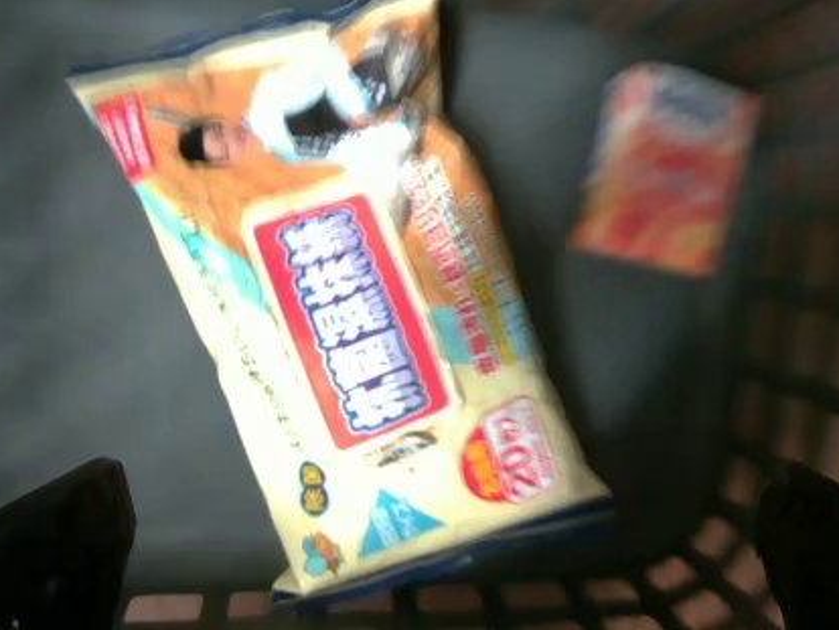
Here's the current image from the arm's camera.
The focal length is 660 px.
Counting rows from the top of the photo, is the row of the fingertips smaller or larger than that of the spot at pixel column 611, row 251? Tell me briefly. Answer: The row number is larger for the fingertips.
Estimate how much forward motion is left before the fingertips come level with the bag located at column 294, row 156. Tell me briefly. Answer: 15.0 centimeters forward.
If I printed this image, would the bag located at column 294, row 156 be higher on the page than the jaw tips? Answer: Yes.
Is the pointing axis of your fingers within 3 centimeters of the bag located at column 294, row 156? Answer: No.
